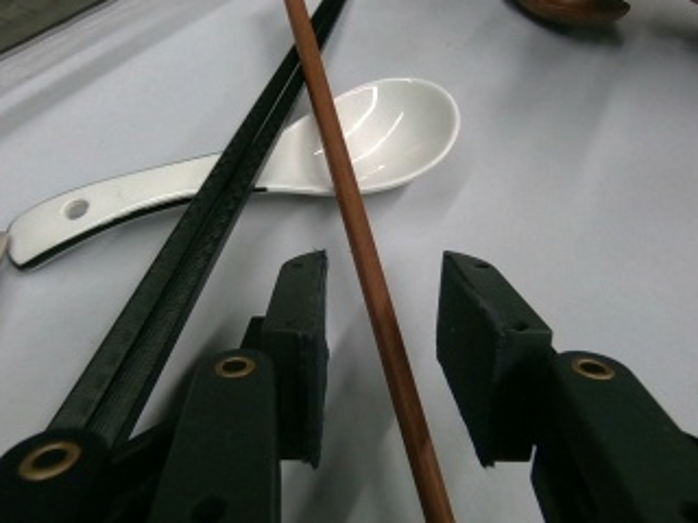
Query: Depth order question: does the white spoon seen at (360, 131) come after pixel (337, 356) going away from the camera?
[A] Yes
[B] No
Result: [A]
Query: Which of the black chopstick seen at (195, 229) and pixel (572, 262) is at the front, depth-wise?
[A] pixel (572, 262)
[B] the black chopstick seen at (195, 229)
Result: [B]
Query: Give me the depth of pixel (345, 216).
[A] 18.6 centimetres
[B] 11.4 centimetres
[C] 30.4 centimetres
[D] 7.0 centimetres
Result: [B]
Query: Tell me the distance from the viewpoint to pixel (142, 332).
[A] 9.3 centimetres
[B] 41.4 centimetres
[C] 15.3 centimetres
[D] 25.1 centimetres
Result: [A]
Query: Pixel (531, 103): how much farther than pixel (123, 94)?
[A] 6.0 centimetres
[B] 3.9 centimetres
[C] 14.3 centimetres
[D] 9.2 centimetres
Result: [B]
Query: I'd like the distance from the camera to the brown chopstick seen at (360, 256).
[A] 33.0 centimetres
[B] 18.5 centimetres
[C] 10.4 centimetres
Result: [C]
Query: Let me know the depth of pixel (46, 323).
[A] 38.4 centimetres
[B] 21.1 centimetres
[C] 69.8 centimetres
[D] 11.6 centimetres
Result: [D]
